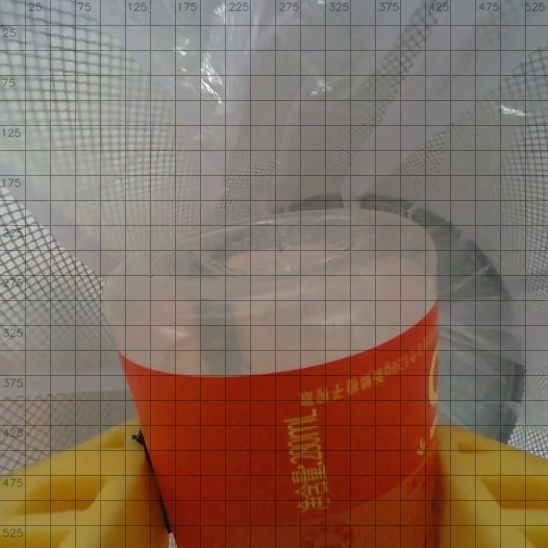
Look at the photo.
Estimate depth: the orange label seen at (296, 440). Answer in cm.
About 6.2 cm from the camera.
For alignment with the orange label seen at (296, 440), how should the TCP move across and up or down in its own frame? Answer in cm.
Slide 0.1 cm left and 2.6 cm up.
